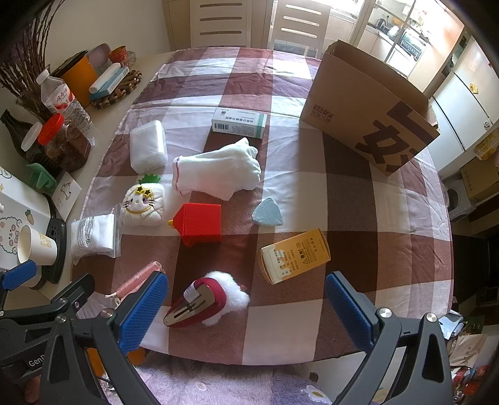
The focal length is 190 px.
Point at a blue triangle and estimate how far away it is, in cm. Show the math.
Position in the image: (268, 212)
Endpoints: (261, 201), (270, 226)
Size in the image = √((270 - 261)² + (226 - 201)²) = 27 px
Real size ≈ 3.6 cm
Distance from the camera = focal length × real size / size in the image = 190 × 3.6 / 27 = 25.3 cm
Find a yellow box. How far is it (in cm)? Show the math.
Position in the image: (296, 255)
Endpoints: (287, 238), (300, 274)
Size in the image = √((300 - 287)² + (274 - 238)²) = 38 px
Real size ≈ 4.5 cm
Distance from the camera = focal length × real size / size in the image = 190 × 4.5 / 38 = 22.5 cm
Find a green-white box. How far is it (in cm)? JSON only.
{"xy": [239, 123], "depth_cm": 29.4}
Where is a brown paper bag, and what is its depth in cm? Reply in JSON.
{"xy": [368, 115], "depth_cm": 23.4}
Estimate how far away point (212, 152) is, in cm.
25.7
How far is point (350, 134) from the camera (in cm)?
29.8
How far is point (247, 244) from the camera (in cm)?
26.7
